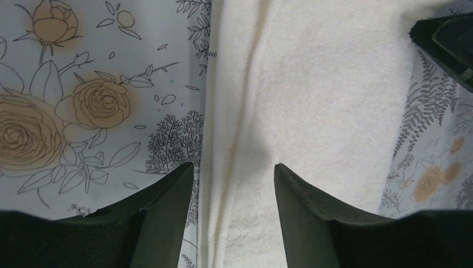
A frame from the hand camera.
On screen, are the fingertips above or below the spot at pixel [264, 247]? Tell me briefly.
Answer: The fingertips appear above the spot at pixel [264, 247] in the shot.
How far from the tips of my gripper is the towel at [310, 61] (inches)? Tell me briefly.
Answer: The gap is 3.5 in.
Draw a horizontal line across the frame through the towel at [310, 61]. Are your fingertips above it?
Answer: No.
